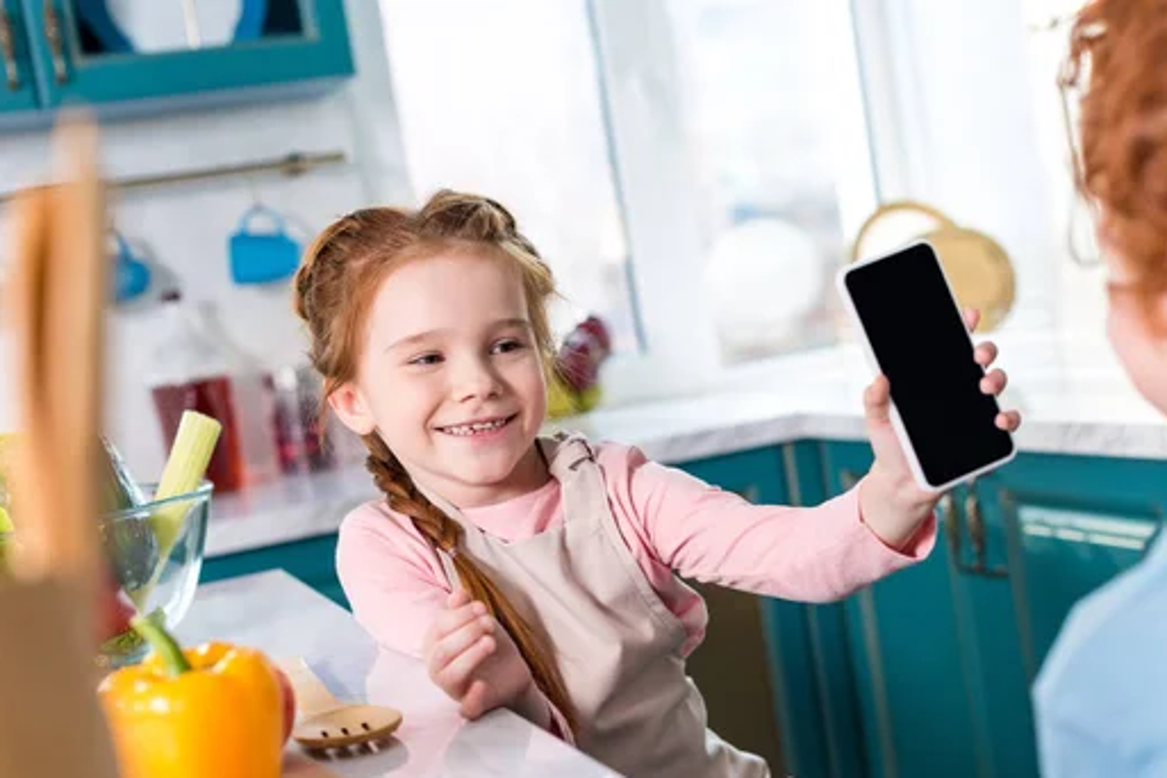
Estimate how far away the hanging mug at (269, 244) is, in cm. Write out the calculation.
Edge pixels: (260, 203), (260, 285)
Physical span ~ 14.9 cm
Span in pixels = 285 - 203 = 82 px
Focal length ~ 1610 px
Depth = focal length * physical span / span in pixels = 1610 * 14.9 / 82 = 292.5 cm
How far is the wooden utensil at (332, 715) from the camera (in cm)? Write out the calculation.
Edge pixels: (283, 668), (398, 728)
Physical span ~ 9.0 cm
Span in pixels = sqrt((398 - 283)**2 + (728 - 668)**2) = 130 px
Depth = focal length * physical span / span in pixels = 1610 * 9.0 / 130 = 111.5 cm
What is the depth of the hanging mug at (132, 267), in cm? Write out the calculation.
Edge pixels: (117, 231), (117, 303)
Physical span ~ 12.8 cm
Span in pixels = 303 - 231 = 72 px
Depth = focal length * physical span / span in pixels = 1610 * 12.8 / 72 = 286.2 cm
